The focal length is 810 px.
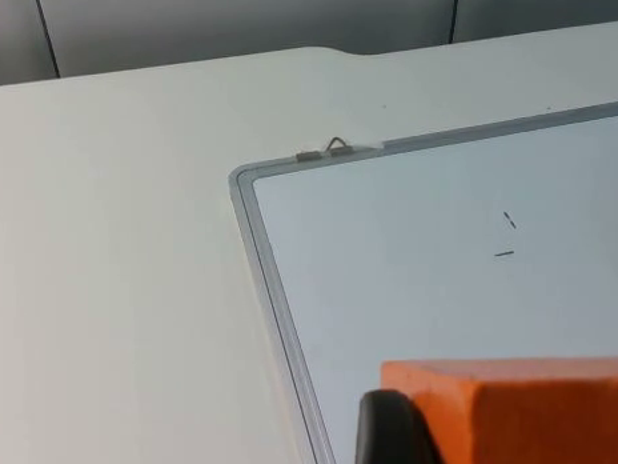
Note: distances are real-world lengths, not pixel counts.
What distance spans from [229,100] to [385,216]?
20.6cm

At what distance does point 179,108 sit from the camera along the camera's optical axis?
27.81 inches

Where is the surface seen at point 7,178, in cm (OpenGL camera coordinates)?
(-23.9, 4.3, -64.2)

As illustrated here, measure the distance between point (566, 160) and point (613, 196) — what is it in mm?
49

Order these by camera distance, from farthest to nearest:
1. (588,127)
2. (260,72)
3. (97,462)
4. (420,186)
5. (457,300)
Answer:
(260,72), (588,127), (420,186), (457,300), (97,462)

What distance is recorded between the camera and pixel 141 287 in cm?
55.2

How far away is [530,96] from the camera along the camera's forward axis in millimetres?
707

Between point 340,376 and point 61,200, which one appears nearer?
point 340,376

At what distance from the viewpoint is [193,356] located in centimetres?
50.9

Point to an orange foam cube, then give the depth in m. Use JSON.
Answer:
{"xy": [560, 432], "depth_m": 0.099}

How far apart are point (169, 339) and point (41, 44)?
40.1 centimetres

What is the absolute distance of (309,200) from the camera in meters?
0.606

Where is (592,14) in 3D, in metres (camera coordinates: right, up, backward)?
(0.293, 0.226, -0.860)

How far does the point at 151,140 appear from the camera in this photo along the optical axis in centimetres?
67.3

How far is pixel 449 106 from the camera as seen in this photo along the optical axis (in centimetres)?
70.1

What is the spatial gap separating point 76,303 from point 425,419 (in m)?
0.465

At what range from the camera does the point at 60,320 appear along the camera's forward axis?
0.532 meters

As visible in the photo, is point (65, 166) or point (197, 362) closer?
point (197, 362)
